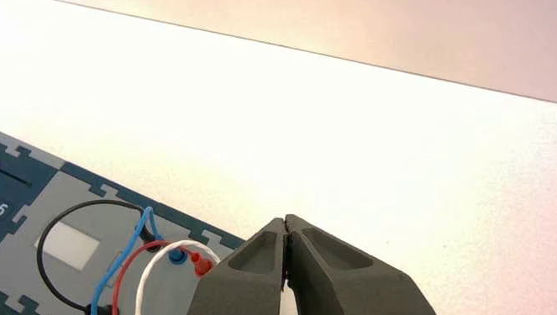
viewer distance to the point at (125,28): 52 centimeters
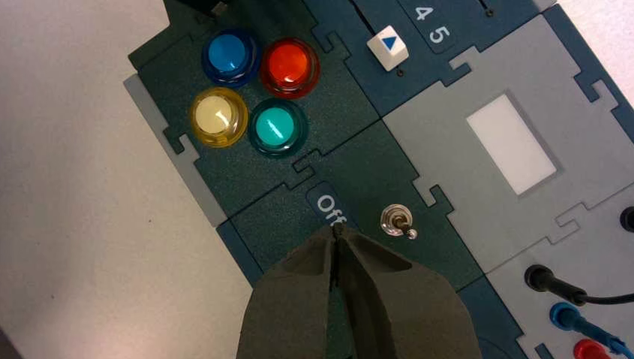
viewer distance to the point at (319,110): 17 centimeters
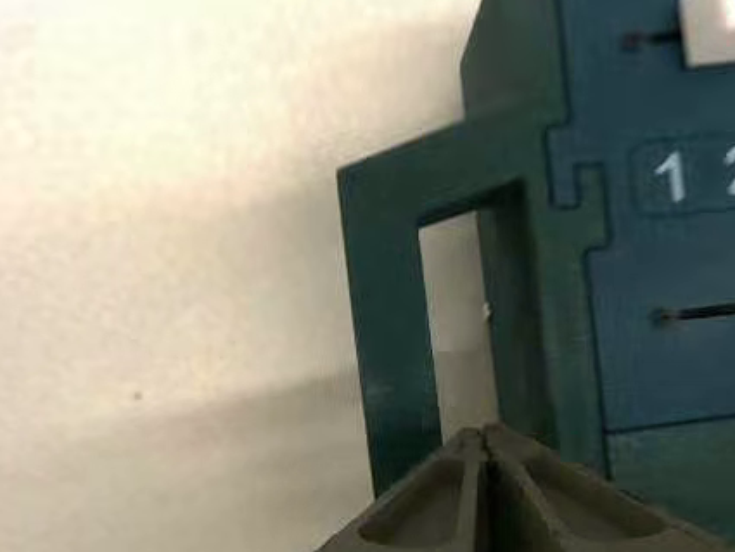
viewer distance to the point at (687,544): 8 centimeters
